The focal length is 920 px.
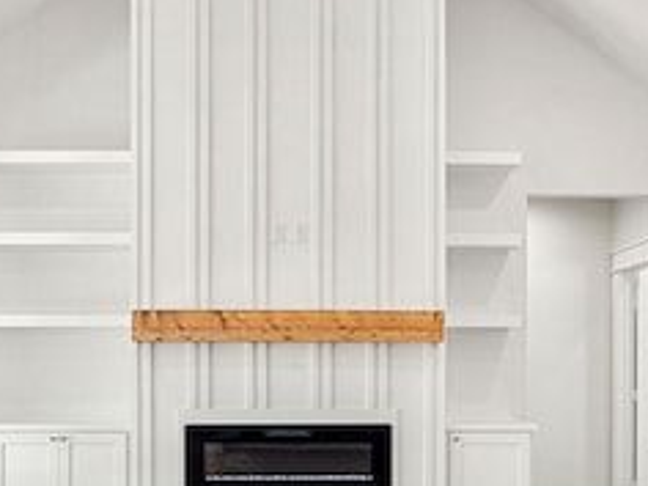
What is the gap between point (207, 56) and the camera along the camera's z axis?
5297mm

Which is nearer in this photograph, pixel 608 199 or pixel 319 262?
pixel 319 262

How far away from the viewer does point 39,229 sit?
578 cm

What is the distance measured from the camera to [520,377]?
572 centimetres

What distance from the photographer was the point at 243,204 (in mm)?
5198

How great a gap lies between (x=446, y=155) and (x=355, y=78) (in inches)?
26.7

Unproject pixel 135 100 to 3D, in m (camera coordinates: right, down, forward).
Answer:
(-1.05, -0.78, 5.26)

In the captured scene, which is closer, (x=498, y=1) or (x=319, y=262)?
(x=319, y=262)

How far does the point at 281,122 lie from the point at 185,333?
4.27ft

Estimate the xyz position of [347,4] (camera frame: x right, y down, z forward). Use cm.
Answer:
(13, -132, 537)

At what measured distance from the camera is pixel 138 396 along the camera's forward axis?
503cm

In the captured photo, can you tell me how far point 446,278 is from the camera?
5735 millimetres

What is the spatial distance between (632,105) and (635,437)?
2509 millimetres

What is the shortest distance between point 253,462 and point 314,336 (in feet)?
2.54

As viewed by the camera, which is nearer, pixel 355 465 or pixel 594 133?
pixel 355 465

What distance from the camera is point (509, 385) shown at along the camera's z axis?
18.8 ft

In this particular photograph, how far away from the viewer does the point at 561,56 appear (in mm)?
6141

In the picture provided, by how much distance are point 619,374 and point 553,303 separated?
74 centimetres

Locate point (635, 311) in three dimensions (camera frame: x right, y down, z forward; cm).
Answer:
(237, 54, 701)

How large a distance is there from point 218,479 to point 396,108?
230 centimetres

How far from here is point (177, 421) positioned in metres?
5.03
